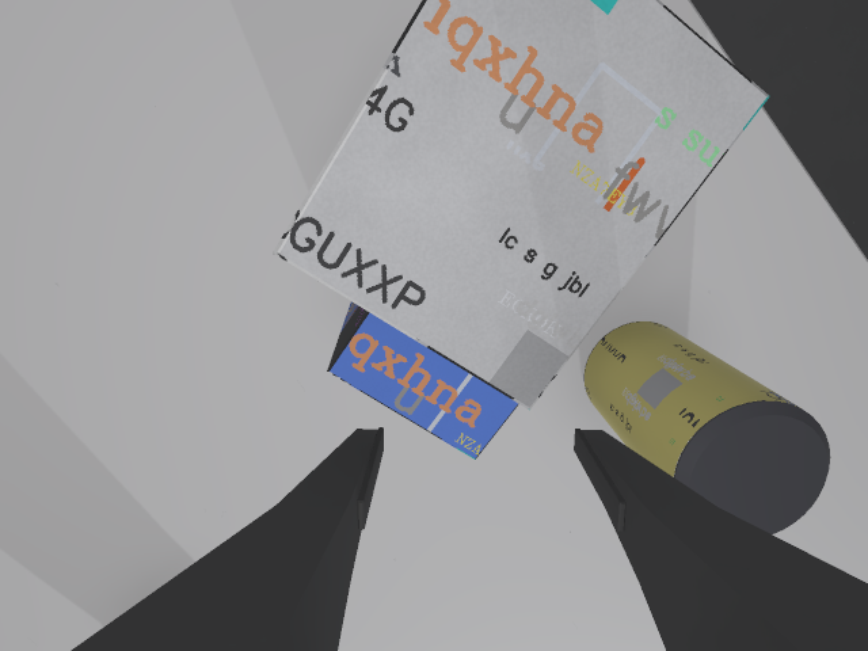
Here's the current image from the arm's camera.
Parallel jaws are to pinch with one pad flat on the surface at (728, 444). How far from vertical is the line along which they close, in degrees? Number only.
0
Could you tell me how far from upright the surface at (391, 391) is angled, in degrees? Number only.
90
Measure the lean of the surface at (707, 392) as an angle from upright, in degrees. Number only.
0
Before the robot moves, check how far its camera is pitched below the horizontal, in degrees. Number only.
73
